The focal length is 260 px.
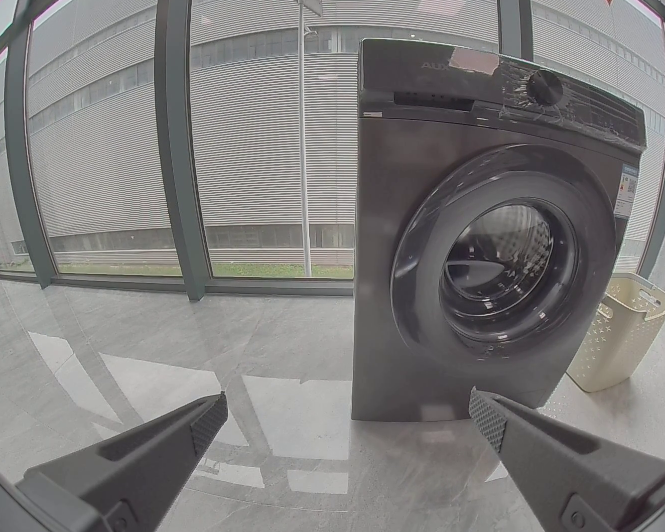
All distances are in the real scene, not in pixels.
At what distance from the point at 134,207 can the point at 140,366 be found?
879 mm

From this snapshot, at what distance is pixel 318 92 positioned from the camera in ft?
3.137

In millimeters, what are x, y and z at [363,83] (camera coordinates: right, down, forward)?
(41, -256, 317)

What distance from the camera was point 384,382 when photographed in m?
0.559

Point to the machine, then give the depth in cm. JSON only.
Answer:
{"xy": [490, 224], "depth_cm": 39.6}

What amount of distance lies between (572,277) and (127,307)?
177.7cm

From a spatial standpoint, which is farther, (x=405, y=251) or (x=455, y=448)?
(x=455, y=448)

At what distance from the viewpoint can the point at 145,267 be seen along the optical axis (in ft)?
4.534

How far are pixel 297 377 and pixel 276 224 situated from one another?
2.344ft

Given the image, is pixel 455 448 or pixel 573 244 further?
pixel 455 448

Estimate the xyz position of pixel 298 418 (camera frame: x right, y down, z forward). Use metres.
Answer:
(-0.097, 0.427, 0.665)

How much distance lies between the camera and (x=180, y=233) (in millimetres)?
1099

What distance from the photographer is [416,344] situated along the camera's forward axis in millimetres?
496

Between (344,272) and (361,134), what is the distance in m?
0.973

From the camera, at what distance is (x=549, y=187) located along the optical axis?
352mm

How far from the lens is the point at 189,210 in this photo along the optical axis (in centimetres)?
112.8

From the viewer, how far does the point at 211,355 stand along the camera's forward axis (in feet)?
2.931

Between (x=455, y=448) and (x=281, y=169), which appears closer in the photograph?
(x=455, y=448)
